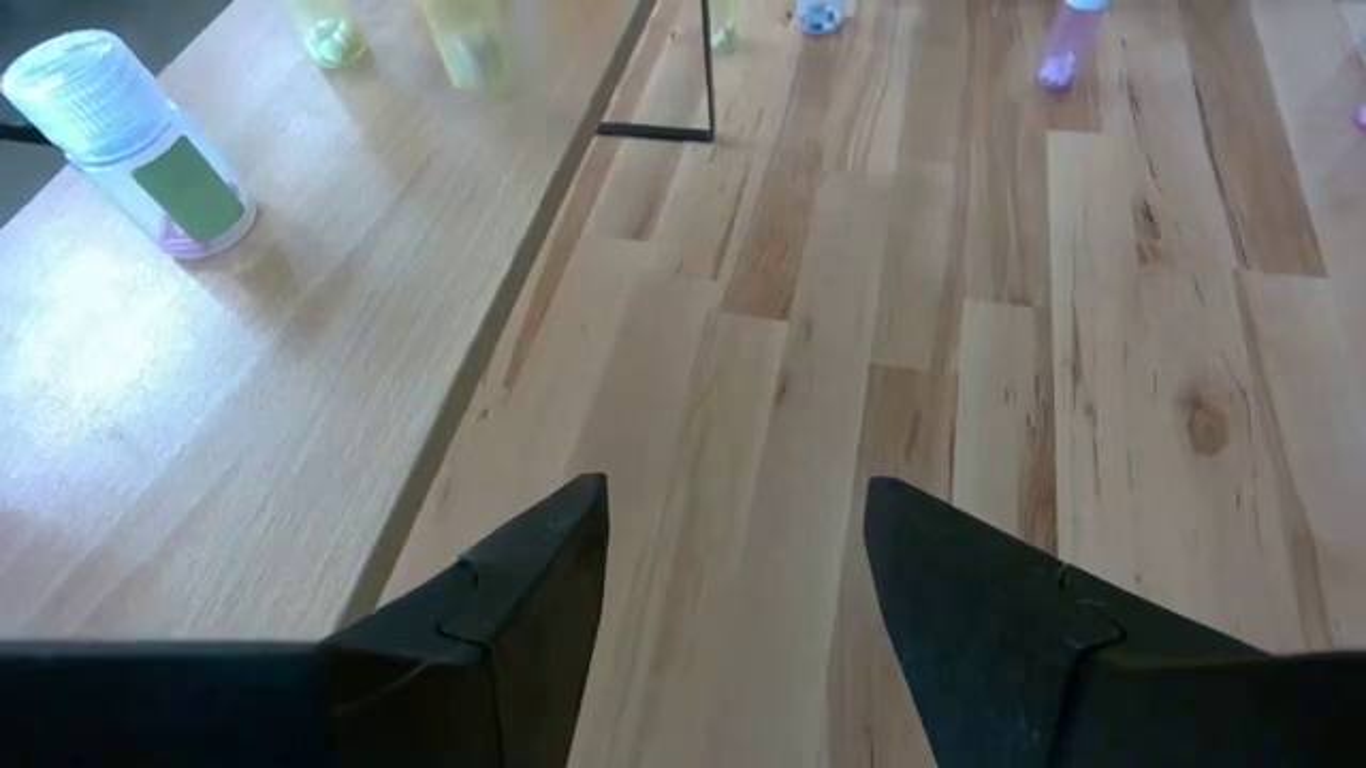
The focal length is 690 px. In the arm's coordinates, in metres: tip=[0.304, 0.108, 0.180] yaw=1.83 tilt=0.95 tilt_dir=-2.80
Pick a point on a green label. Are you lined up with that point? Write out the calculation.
Green label: pixel (182, 182)
Going straight down, the gripper lands at: (771, 715)
Error right in the image ≈ -0.166 m
Error up in the image ≈ 0.122 m
Image right, in the arm's axes = (cos(yaw), sin(yaw)) = (cos(1.83), sin(1.83)) = (-0.256, 0.967)
Image up, in the arm's axes = (-sin(yaw), cos(yaw)) = (-0.967, -0.256)
Move = error right × image right + error up × image up = -0.166 × (-0.256, 0.967) + 0.122 × (-0.967, -0.256) = (-0.075, -0.192) m
Goal = tip + move = (0.304, 0.108) + (-0.075, -0.192) = (0.229, -0.084) m
Length of the move = √((-0.075)² + (-0.192)²) = 0.206 m
Lined up (within 0.02 m)? 0.206 ≥ 0.02, so no
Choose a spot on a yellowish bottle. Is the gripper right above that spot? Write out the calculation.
Yellowish bottle: pixel (334, 41)
Going straight down, the gripper lands at: (771, 715)
Error right in the image ≈ -0.158 m
Error up in the image ≈ 0.226 m
Image right, in the arm's axes = (cos(yaw), sin(yaw)) = (cos(1.83), sin(1.83)) = (-0.256, 0.967)
Image up, in the arm's axes = (-sin(yaw), cos(yaw)) = (-0.967, -0.256)
Move = error right × image right + error up × image up = -0.158 × (-0.256, 0.967) + 0.226 × (-0.967, -0.256) = (-0.178, -0.211) m
Goal = tip + move = (0.304, 0.108) + (-0.178, -0.211) = (0.126, -0.103) m
Length of the move = √((-0.178)² + (-0.211)²) = 0.276 m
Lined up (within 0.02 m)? 0.276 ≥ 0.02, so no
